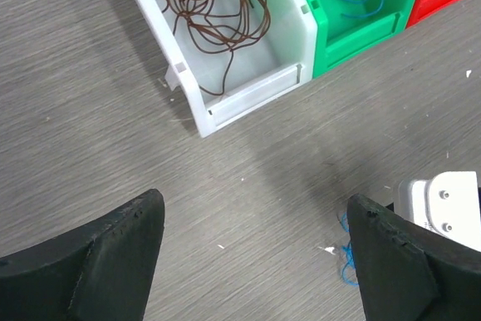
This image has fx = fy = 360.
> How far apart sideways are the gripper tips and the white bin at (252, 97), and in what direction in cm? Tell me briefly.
Maybe 0.4 centimeters to the left.
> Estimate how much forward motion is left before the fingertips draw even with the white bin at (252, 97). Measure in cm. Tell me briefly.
16.1 centimeters forward.
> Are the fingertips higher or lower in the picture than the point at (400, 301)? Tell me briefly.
The fingertips are higher in the picture.
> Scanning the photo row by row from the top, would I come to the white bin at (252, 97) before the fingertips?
Yes.
